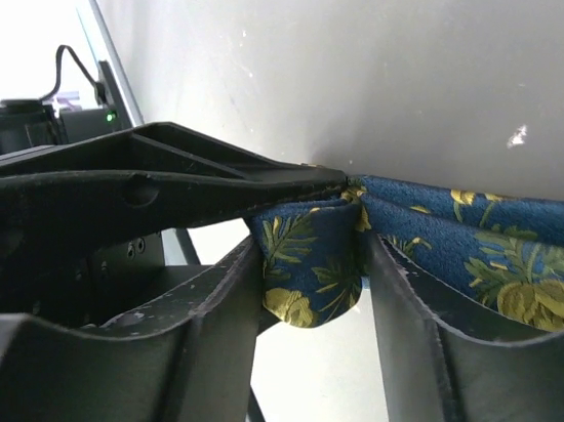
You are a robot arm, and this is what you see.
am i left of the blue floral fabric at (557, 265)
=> Yes
